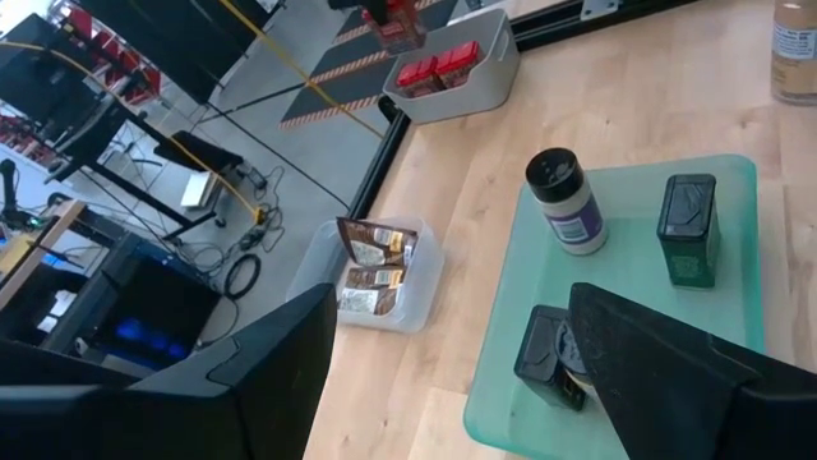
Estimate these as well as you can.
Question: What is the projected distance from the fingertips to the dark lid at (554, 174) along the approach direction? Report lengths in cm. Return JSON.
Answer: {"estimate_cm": 24}

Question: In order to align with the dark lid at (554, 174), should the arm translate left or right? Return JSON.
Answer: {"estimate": "right"}

